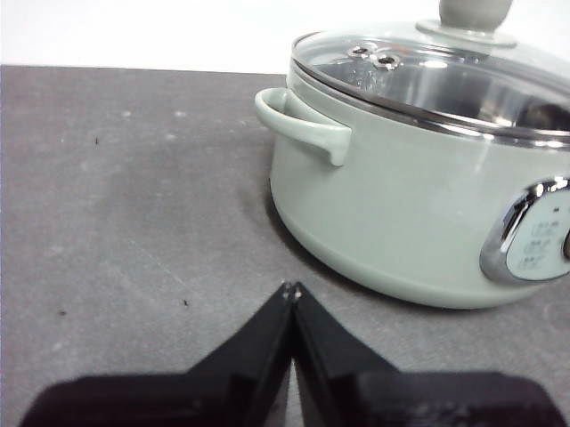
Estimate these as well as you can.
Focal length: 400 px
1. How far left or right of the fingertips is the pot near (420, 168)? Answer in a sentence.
Taken left-right from the claw, the pot near (420, 168) is located 2.7 inches to the right.
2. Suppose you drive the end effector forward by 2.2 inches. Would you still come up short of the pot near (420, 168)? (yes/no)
yes
